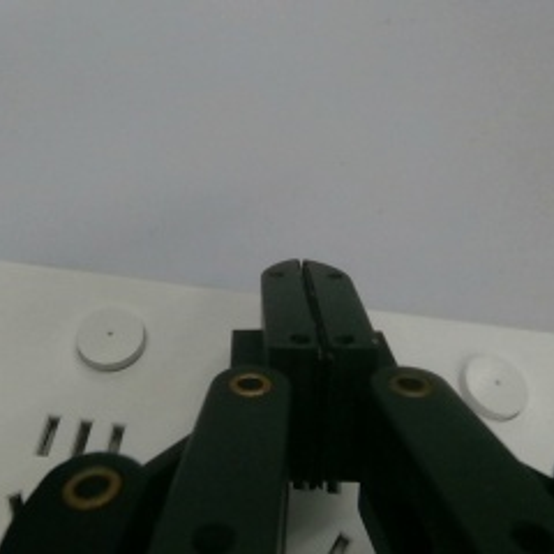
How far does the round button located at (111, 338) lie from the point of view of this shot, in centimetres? 10.7 cm.
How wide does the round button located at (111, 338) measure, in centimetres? 1.4 cm.
